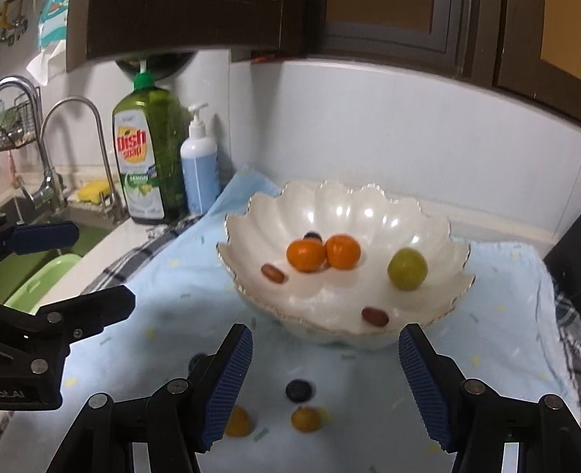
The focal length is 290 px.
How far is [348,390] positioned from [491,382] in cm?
14.9

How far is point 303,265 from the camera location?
34.1 cm

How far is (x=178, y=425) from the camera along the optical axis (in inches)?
2.38

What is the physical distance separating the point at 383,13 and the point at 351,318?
52.7cm

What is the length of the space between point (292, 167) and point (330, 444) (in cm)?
39.4

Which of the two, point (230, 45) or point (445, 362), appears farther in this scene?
point (230, 45)

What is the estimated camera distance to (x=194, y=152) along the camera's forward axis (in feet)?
1.379

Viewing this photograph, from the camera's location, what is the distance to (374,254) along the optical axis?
38.6 cm

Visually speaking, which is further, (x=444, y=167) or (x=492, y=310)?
(x=444, y=167)

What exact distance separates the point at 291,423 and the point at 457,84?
1.483 ft

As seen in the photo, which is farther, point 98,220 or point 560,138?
point 98,220

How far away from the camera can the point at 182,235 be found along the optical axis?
42.0 cm

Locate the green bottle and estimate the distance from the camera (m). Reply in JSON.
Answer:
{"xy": [147, 159], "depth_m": 0.400}

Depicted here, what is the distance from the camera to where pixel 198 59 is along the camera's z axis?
0.405 m

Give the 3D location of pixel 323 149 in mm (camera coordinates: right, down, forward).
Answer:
(48, -134, 437)

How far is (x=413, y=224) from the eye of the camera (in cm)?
38.3

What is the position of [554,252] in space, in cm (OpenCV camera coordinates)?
(43.7, 2.2, 34.1)

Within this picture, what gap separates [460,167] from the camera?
1.249 ft
